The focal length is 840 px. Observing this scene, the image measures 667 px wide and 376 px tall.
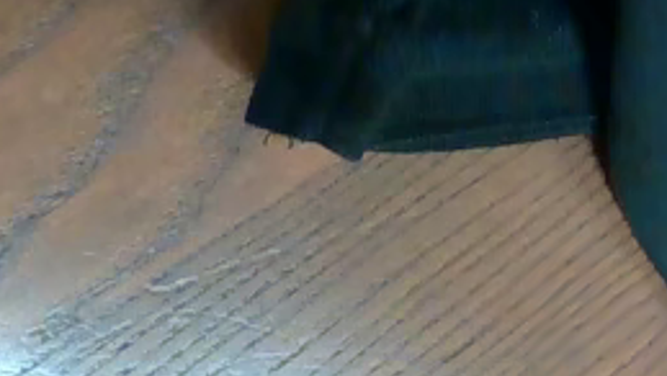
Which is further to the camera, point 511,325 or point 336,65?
point 511,325

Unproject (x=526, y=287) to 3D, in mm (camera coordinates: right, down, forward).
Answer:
(42, 22, 194)

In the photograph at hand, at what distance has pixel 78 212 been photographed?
0.514ft

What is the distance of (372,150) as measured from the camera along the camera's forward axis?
0.552 ft

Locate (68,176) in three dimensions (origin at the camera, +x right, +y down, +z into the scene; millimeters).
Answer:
(-51, -2, 155)

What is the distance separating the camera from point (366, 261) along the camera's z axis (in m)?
0.179

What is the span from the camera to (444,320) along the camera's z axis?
188 mm

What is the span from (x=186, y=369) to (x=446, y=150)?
2.72 inches

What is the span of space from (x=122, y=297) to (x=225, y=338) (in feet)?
0.077

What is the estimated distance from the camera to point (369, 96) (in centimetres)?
14.7

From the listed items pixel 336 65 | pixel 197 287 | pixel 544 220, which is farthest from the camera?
pixel 544 220

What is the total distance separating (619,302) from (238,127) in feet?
0.326

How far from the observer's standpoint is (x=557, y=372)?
0.660 ft

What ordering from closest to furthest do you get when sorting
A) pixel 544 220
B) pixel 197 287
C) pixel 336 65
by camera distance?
pixel 336 65, pixel 197 287, pixel 544 220

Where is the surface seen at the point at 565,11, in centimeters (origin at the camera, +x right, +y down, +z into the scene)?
(4.3, -3.3, 16.7)

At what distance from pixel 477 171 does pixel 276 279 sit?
4.9cm

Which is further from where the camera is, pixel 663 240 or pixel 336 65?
pixel 663 240

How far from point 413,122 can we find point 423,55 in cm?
1.7

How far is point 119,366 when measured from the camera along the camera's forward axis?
0.541 feet

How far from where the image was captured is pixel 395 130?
165 millimetres

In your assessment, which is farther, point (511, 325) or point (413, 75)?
point (511, 325)

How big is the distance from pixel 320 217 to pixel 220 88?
34 millimetres

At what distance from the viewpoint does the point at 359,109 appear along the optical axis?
14.8 centimetres
